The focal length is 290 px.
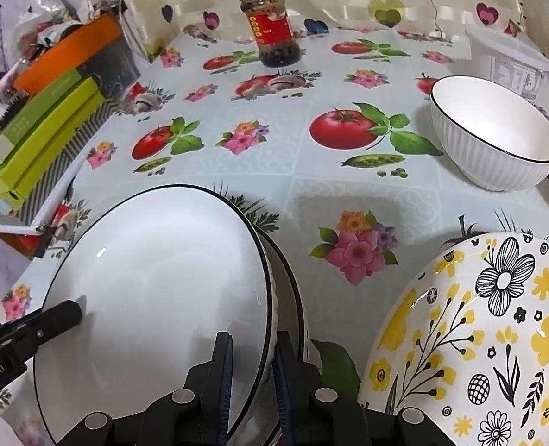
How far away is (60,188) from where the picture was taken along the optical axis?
0.39m

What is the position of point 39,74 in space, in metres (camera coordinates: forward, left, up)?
(0.413, 0.506, 0.370)

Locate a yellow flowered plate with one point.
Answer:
(494, 369)

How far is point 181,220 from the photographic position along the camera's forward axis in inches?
6.62

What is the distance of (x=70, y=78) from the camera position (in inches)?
15.86

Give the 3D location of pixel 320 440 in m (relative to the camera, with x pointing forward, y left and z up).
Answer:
(0.057, -0.013, -0.055)

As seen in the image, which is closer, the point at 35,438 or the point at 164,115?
the point at 35,438

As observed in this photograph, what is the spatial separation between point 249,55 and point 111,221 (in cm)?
43.8

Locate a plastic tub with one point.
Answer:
(512, 66)

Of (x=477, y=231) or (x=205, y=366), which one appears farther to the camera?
(x=477, y=231)

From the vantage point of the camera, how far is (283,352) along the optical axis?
9.5 cm

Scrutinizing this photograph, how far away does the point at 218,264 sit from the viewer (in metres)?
0.15

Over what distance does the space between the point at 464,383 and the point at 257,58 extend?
0.53 metres

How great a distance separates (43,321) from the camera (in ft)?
0.42

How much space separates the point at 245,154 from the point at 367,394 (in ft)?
0.78

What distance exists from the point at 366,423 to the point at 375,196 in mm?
177

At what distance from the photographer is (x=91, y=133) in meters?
0.47

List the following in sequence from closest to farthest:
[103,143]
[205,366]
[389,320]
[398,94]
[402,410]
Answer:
[402,410] < [205,366] < [389,320] < [398,94] < [103,143]

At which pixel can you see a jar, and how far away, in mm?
[271, 27], 346 mm

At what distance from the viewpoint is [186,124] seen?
0.35 meters
